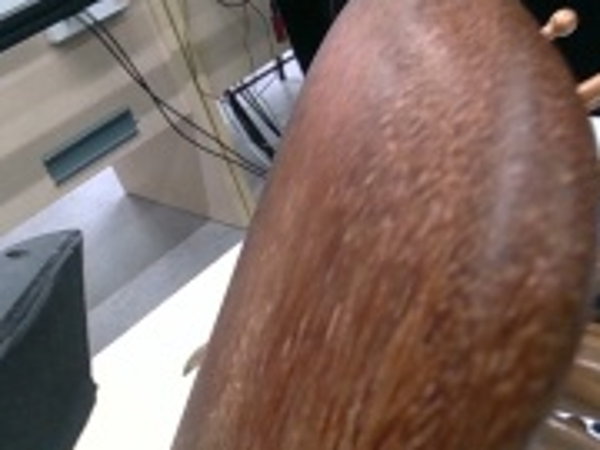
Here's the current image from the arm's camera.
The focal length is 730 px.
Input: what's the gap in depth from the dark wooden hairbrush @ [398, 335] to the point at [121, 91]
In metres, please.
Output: 1.377 meters
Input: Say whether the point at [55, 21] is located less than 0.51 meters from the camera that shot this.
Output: no
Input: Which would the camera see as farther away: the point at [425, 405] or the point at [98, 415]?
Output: the point at [98, 415]
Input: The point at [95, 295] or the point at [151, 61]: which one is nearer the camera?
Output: the point at [151, 61]
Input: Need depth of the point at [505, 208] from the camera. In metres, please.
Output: 0.043 meters
